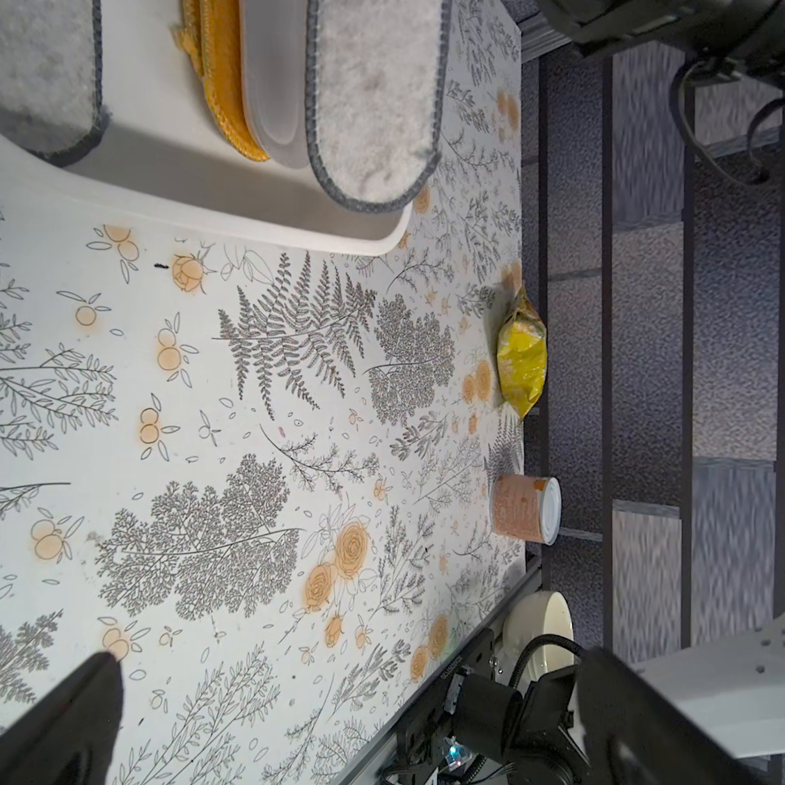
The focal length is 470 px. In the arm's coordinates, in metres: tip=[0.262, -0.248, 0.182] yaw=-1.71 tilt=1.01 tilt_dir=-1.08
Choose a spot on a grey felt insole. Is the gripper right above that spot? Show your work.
Grey felt insole: pixel (9, 46)
Where the gripper would land: (33, 549)
Offset right in the picture ≈ -0.025 m
Offset up in the picture ≈ 0.168 m
Picture right, in the arm's axes = (cos(yaw), sin(yaw)) = (cos(-1.71), sin(-1.71)) = (-0.139, -0.990)
Picture up, in the arm's axes = (-sin(yaw), cos(yaw)) = (0.990, -0.139)
Move = offset right × picture right + offset up × picture up = -0.025 × (-0.139, -0.990) + 0.168 × (0.990, -0.139) = (0.170, 0.001) m
Goal = tip + move = (0.262, -0.248) + (0.170, 0.001) = (0.432, -0.247) m
Distance to move = √(0.170² + 0.001²) = 0.170 m
Lined up (within 0.02 m)? 0.170 ≥ 0.02, so no
